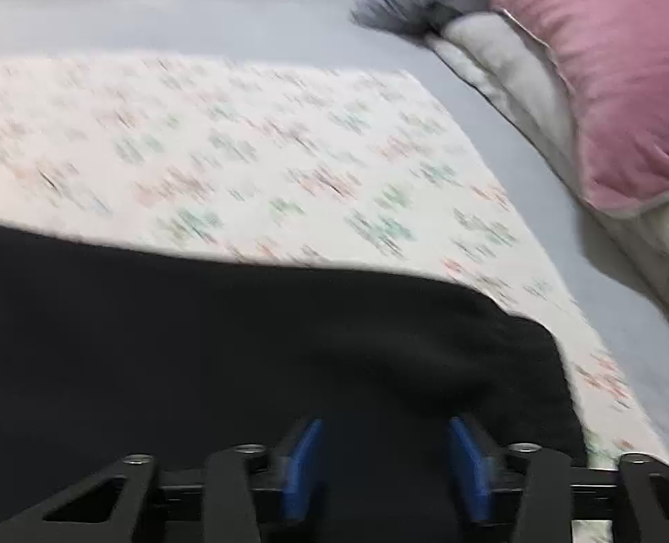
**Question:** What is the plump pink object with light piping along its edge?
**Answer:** It is a pink cushion or pillow.

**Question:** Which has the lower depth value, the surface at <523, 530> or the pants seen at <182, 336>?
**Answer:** The surface at <523, 530>.

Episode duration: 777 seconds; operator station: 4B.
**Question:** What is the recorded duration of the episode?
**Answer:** 777 seconds

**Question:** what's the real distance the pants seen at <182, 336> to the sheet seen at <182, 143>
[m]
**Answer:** ~0.264 metres.

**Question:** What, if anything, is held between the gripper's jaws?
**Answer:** Nothing appears to be gripped.

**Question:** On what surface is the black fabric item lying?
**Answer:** A white floral-patterned cloth.

